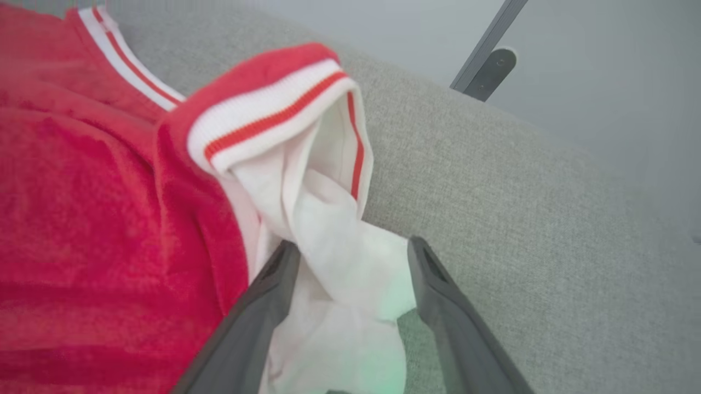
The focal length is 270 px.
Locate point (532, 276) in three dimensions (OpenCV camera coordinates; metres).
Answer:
(0.123, 0.054, 0.179)

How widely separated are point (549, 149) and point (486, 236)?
0.355ft

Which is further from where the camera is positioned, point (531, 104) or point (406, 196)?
point (531, 104)

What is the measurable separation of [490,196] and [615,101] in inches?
15.51

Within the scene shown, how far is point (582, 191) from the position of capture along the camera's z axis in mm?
211

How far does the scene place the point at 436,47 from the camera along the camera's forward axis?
38.4 centimetres

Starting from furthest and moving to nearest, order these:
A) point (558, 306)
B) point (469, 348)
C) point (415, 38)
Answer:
point (415, 38), point (558, 306), point (469, 348)

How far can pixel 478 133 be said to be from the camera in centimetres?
21.8

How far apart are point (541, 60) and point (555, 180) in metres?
0.278

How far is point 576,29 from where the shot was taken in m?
0.333

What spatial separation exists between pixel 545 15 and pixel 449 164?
30.1 cm

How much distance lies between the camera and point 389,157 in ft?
0.625

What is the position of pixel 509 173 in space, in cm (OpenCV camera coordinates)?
(12.4, -1.8, 20.7)

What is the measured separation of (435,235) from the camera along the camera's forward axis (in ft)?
0.576

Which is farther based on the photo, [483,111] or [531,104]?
[531,104]

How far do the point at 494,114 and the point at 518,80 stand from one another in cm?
26.7

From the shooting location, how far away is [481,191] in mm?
196

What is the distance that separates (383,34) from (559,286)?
0.374 m

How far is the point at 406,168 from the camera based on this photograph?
0.190 metres

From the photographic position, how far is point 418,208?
0.181 m

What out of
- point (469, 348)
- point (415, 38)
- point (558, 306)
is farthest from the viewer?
point (415, 38)

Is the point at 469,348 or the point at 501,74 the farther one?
the point at 501,74

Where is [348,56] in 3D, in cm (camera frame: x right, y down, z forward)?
(0.0, -11.4, 21.9)
